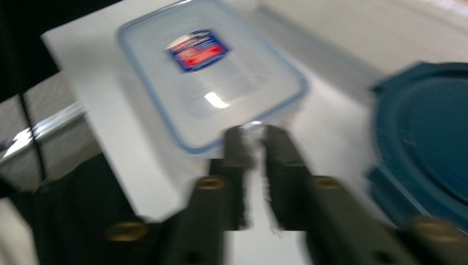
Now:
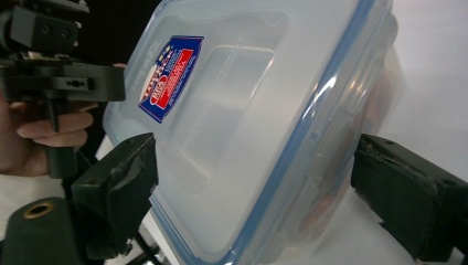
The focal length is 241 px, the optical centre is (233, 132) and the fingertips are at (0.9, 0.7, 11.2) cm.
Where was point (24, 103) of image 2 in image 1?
out of view
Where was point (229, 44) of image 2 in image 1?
[240, 67]
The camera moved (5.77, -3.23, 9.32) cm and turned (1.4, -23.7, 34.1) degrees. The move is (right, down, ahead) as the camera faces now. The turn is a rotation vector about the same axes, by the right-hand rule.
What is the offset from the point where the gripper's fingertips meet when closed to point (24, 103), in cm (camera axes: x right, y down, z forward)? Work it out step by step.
Match in image 1: out of view, so can't triangulate
Depth by eye ≈ 19.8 cm
Right of the camera ≈ -17.4 cm
Down from the camera ≈ -2.4 cm
From the fingertips = (right, down, depth) - fingertips = (-17.4, -2.4, 19.8) - (0.9, 0.7, 11.2) = (-18.3, -3.1, 8.6) cm
Between the fingers? no
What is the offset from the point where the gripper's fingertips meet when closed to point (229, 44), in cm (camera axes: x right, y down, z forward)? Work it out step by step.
Match in image 1: (240, 67)
Lens distortion: small
Corrected for the turn = (240, 67) rotated by (-1.4, 23.7, -34.1) degrees = (300, 46)
Disparity in x = 300 - 229 = 71 px
Pixels from centre = 300 - 233 = 67 px
Depth = (focal length × move right - pixels from centre × move ahead) / disparity = (241 × 5.77 - 67 × 9.32) / 71 = (1390.57 - 624.44) / 71 = 766.13 / 71 = 10.8 cm
Right of the camera = (x - centre x) × depth / focal length = (229 - 233) × 10.8 / 241 = -0.2 cm
Down from the camera = (y - centre y) × depth / focal length = (44 - 132) × 10.8 / 241 = -3.9 cm
From the fingertips = (right, down, depth) - fingertips = (-0.2, -3.9, 10.8) - (0.9, 0.7, 11.2) = (-1.1, -4.6, -0.4) cm
Between the fingers? no
